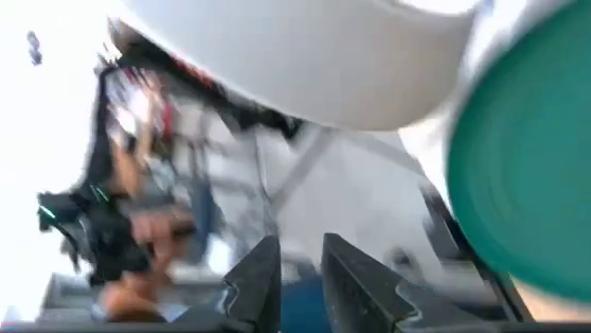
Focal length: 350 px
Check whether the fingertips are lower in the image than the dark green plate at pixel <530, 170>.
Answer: Yes
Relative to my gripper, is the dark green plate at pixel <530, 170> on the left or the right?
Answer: Right
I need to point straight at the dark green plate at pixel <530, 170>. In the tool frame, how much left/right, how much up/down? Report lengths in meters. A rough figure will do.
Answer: Right: 0.22 m / down: 0.04 m
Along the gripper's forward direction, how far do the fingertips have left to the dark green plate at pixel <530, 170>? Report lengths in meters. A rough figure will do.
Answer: 0.20 m
